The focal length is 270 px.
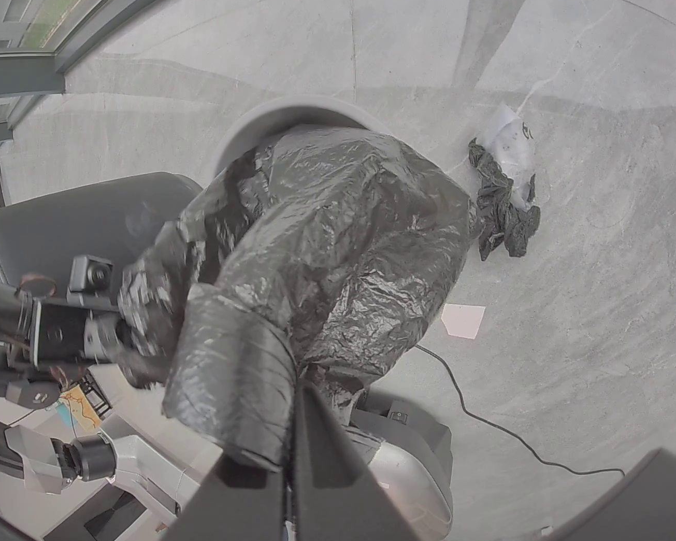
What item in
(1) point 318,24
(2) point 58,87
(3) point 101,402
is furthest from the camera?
(3) point 101,402

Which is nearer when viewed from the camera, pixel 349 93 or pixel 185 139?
pixel 349 93

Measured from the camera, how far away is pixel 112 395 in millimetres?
2143

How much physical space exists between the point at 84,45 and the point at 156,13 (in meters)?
0.37

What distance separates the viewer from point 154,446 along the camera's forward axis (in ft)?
1.15

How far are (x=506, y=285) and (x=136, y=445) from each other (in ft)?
2.28

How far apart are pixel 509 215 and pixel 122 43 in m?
0.98

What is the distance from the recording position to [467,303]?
47.1cm

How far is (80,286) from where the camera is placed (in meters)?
0.16

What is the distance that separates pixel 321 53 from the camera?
1.185 ft

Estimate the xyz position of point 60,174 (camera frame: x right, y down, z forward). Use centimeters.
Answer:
(-128.6, -42.8, 78.9)

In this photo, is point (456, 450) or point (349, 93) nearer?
point (349, 93)

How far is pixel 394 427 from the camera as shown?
41.8 centimetres

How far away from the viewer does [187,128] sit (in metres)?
0.49

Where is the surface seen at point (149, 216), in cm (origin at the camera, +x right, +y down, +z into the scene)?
(-33.9, -9.4, 40.4)

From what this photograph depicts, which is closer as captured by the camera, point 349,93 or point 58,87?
point 349,93

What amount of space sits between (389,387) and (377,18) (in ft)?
2.31

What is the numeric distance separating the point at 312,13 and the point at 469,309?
1.889 ft

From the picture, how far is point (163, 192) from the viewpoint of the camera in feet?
1.49

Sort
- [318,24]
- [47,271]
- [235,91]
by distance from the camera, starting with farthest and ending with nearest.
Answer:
[235,91] → [318,24] → [47,271]

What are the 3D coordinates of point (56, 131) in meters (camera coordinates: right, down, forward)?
(-1.245, -0.611, 0.688)

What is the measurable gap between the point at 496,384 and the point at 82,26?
1.49 metres

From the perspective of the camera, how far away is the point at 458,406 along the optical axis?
568mm
